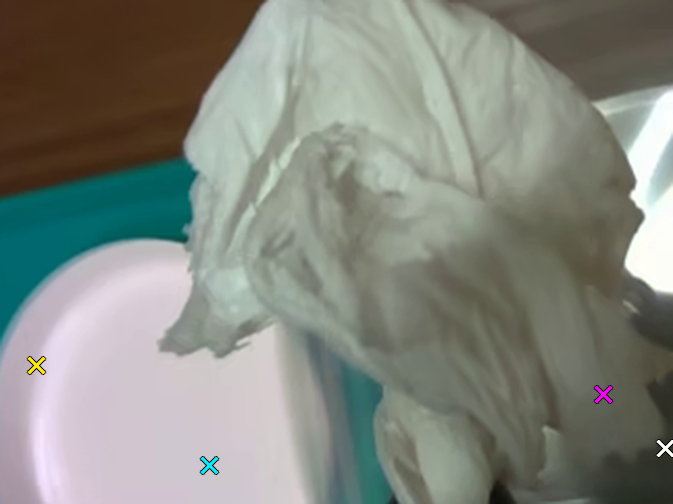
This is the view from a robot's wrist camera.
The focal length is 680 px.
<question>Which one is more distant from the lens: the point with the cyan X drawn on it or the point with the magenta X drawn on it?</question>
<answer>I'd go with the point with the cyan X drawn on it.</answer>
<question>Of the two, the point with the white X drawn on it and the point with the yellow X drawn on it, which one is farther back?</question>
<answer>The point with the yellow X drawn on it is more distant.</answer>
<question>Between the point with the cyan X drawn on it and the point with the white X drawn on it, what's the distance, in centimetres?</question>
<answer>Estimated: 20.6 centimeters.</answer>
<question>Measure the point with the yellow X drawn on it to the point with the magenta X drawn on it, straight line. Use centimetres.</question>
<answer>Looks like 32.4 centimeters.</answer>
